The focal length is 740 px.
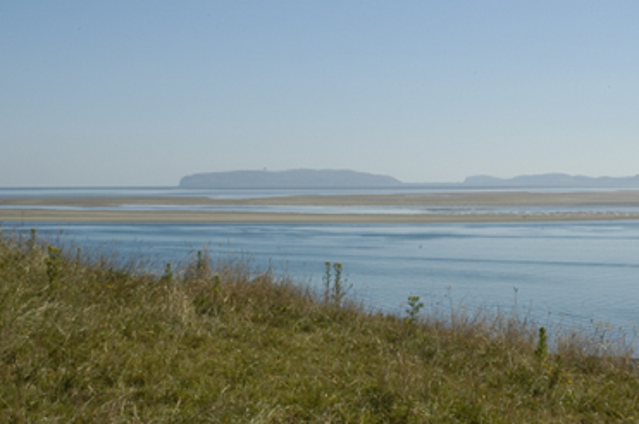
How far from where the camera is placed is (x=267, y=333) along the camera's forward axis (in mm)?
10460

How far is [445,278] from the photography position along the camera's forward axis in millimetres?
24990

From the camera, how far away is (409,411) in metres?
7.33

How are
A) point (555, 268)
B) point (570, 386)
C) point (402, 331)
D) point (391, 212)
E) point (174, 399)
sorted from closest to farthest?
point (174, 399) < point (570, 386) < point (402, 331) < point (555, 268) < point (391, 212)

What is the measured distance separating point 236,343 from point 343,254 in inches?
894

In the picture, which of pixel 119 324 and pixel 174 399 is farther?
pixel 119 324

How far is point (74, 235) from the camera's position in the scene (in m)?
39.5

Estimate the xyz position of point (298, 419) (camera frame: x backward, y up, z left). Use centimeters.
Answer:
(-711, -200, 19)

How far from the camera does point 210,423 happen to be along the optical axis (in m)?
6.83

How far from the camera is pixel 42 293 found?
10097 mm

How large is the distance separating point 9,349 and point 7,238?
6.91m

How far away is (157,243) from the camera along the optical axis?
1410 inches

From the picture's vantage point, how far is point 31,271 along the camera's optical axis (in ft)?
36.7

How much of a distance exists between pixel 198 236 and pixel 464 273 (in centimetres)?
1887

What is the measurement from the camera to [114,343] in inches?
338

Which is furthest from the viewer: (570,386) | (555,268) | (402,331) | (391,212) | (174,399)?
(391,212)

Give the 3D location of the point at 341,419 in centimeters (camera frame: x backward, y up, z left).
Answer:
(-712, -202, -22)

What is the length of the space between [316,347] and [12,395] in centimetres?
403

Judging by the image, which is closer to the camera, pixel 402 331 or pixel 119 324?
pixel 119 324

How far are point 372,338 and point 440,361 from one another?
1248 millimetres

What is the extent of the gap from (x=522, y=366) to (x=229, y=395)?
13.5 ft

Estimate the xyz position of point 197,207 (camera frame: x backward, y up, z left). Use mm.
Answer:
(-76341, 374, 12219)

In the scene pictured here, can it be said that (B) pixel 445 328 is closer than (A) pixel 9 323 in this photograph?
No
